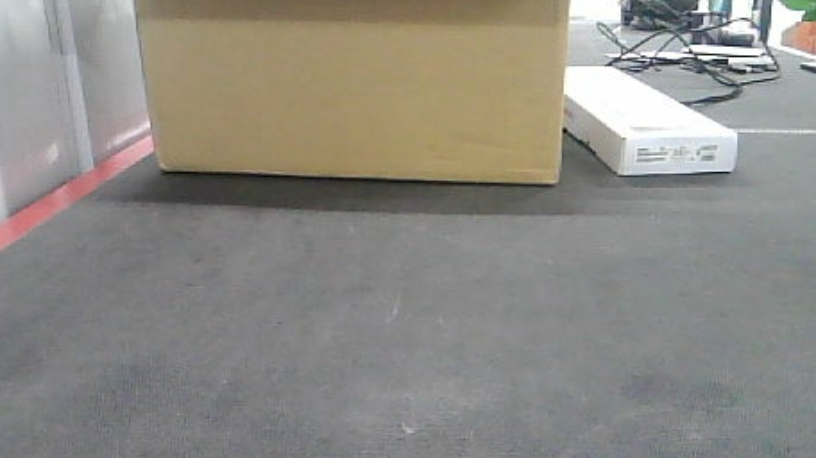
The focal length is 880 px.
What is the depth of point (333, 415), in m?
0.505
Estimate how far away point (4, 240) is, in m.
0.792
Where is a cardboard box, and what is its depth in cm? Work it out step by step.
Pixel: (306, 56)
Endpoints: (144, 60), (564, 60)
Apparent span = 564 - 144 = 420 px
Actual span ≈ 45.2 cm
Depth = focal length * actual span / apparent span = 880 * 45.2 / 420 = 94.7 cm
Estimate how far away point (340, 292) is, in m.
0.687
